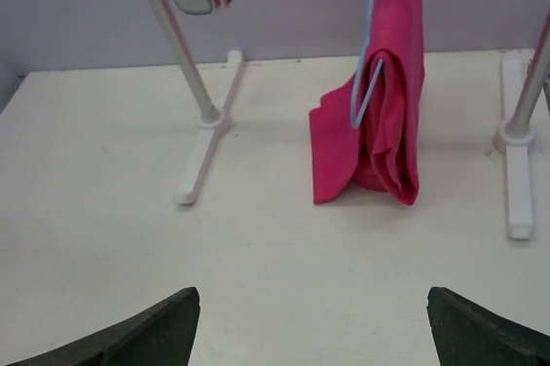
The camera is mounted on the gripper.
(1) Left/right offset of the trousers at (389, 106) with respect to the end effector in centimeters? Return JSON. Use signs: + is right.
Solution: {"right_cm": 8.5}
(2) Along the gripper's pointing direction, would the trousers at (389, 106) lie beyond a 75 cm advance? Return JSON.
Solution: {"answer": false}
